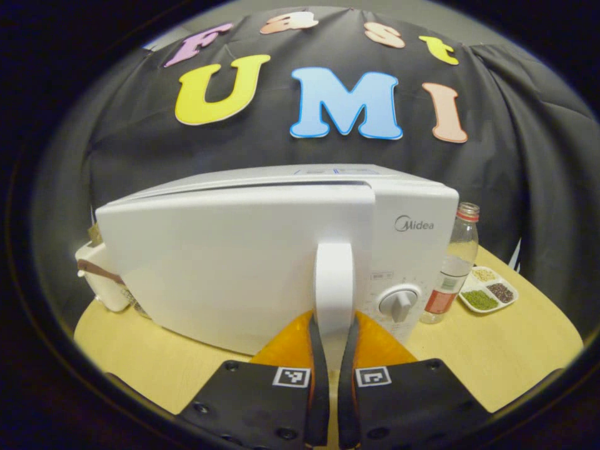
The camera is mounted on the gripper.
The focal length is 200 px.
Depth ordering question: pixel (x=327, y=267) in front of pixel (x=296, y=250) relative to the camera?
yes

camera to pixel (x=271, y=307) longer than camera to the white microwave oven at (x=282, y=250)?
yes

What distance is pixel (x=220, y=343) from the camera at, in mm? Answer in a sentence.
The distance from the camera to pixel (x=220, y=343) is 225 millimeters.

